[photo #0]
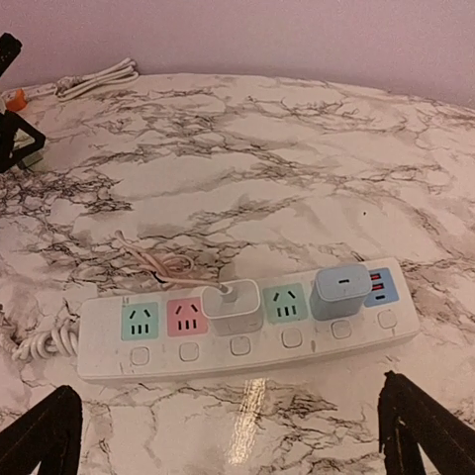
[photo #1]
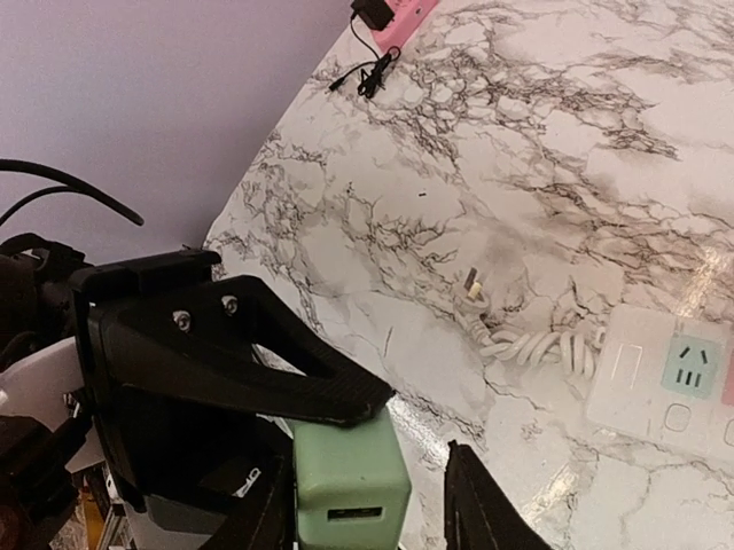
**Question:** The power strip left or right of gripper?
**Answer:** right

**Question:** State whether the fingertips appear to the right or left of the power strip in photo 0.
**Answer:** right

